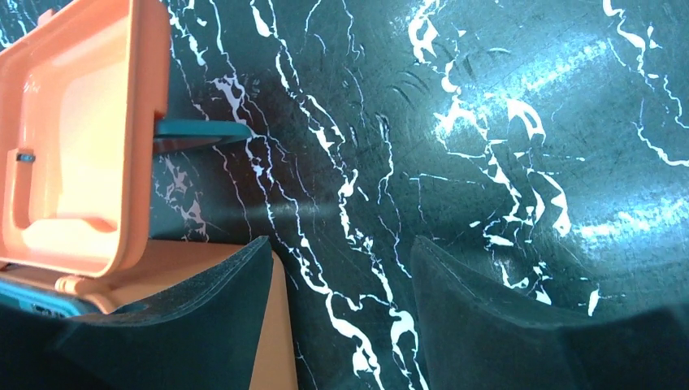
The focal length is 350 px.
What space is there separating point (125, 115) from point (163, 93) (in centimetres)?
2.6

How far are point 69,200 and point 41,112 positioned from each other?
0.081 meters

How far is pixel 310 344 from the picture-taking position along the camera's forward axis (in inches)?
11.02

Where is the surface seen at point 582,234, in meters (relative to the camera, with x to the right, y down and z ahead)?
(0.124, 0.019, 0.182)

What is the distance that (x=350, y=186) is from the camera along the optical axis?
24.4cm

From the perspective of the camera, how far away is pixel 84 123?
231 millimetres

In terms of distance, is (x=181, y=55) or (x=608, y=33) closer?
(x=608, y=33)

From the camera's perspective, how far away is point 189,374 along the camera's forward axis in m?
0.070

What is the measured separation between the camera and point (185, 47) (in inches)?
11.89

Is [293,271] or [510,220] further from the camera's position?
[293,271]

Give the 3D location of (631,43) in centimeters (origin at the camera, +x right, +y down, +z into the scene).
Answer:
(13.4, -7.3, 16.3)

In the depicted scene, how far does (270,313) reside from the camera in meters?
0.261

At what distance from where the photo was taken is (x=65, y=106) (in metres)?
0.244

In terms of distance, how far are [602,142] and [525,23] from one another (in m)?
0.072

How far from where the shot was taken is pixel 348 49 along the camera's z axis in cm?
23.0

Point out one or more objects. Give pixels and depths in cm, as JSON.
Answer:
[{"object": "orange lid", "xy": [73, 130], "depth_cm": 23.7}]

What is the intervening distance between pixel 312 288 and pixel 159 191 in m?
0.190

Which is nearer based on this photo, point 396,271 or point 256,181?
point 396,271
